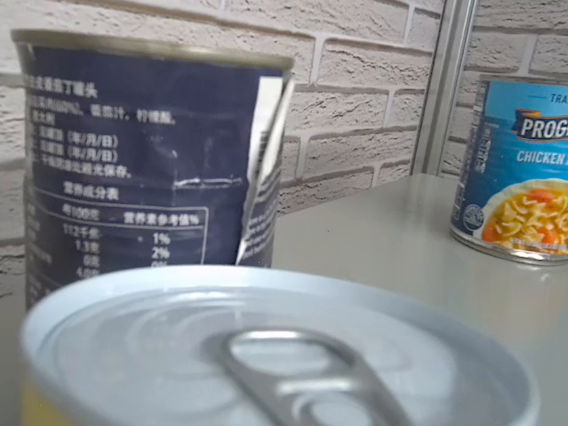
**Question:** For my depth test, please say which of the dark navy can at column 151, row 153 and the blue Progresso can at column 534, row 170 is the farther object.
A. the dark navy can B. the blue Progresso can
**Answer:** B

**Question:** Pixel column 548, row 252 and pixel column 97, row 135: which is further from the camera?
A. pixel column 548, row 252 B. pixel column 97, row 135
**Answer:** A

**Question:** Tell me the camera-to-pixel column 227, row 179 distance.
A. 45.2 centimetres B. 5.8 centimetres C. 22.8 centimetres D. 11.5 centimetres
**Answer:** D

